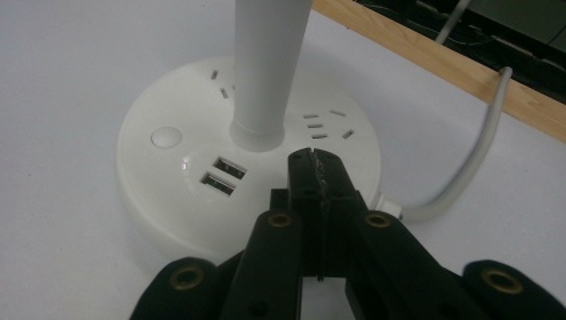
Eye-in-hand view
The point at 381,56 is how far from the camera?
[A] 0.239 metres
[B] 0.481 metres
A
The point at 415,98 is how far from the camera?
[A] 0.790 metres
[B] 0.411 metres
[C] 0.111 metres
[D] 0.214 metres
D
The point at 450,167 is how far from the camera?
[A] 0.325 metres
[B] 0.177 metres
B
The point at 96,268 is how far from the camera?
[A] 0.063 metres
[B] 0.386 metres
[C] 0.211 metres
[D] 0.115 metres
D
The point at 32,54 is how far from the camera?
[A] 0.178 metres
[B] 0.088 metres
A
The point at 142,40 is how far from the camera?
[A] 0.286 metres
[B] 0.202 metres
B
